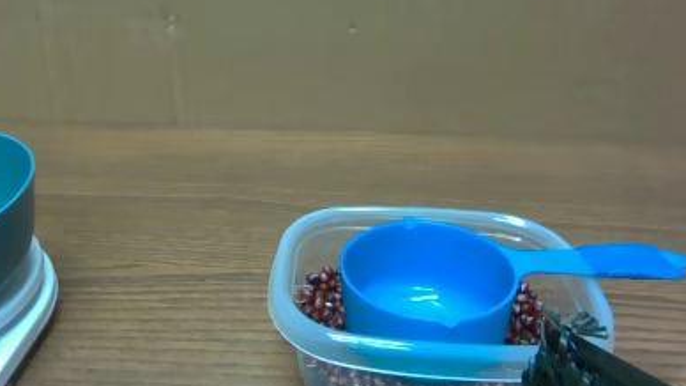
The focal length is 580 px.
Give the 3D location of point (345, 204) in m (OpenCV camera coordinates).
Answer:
(0.001, 0.009, 0.500)

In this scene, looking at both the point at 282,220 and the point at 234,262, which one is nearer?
the point at 234,262

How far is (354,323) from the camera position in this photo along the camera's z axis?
28.9 cm

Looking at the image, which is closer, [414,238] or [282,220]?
[414,238]

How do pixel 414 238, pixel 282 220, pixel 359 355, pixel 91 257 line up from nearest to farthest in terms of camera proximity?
1. pixel 359 355
2. pixel 414 238
3. pixel 91 257
4. pixel 282 220

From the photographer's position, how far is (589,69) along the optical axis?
60.6 centimetres

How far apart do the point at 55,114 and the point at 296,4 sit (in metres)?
0.310

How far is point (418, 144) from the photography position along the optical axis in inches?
24.34

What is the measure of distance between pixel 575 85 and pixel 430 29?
0.159 meters

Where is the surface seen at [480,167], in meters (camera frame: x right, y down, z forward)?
(0.129, -0.026, 0.574)

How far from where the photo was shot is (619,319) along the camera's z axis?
0.395 metres

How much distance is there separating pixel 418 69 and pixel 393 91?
1.32 inches

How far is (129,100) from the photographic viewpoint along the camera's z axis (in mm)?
618

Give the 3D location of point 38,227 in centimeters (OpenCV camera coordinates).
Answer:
(-24.9, 3.0, 44.3)

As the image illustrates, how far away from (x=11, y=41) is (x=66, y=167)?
0.594ft

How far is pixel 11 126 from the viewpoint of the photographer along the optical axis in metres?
0.614

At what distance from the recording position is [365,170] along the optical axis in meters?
0.559

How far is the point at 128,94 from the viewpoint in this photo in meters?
0.615

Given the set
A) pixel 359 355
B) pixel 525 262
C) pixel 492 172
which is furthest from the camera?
pixel 492 172

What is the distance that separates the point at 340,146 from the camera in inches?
23.84

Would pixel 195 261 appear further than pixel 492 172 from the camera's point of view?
No

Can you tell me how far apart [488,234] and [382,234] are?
6.4 centimetres

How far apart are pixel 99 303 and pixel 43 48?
1.189ft
